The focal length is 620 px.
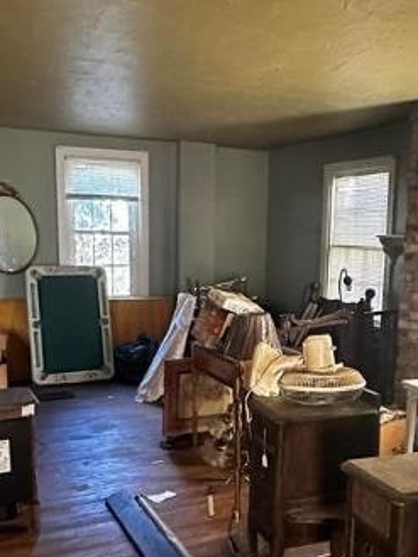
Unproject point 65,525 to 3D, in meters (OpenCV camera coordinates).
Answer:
(-0.73, 1.26, 3.12)

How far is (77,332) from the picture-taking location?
626 centimetres

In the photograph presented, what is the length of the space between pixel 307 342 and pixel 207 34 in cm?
159

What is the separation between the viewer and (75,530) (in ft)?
10.0

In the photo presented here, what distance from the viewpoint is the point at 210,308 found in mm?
4315

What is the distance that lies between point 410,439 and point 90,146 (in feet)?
14.3

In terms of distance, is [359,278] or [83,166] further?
[83,166]

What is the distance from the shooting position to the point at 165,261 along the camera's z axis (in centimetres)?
687

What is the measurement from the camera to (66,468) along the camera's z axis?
3904 millimetres

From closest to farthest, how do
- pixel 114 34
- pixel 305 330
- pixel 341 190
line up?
pixel 114 34 → pixel 305 330 → pixel 341 190

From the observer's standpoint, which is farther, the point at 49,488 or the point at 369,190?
the point at 369,190

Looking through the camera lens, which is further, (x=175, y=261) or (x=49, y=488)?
(x=175, y=261)

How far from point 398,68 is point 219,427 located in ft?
8.37

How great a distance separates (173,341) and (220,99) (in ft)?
6.43

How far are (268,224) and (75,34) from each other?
411 centimetres

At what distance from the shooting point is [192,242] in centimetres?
676

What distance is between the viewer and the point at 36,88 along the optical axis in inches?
177

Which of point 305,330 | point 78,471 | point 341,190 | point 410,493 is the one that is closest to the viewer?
point 410,493

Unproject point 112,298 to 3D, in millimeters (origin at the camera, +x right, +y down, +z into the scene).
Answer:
(-994, 242, 6631)

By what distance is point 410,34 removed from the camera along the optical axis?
9.73ft

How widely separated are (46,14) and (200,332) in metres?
2.09

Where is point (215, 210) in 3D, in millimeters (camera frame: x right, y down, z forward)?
(93, -709, 6909)

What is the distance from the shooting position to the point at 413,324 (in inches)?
171
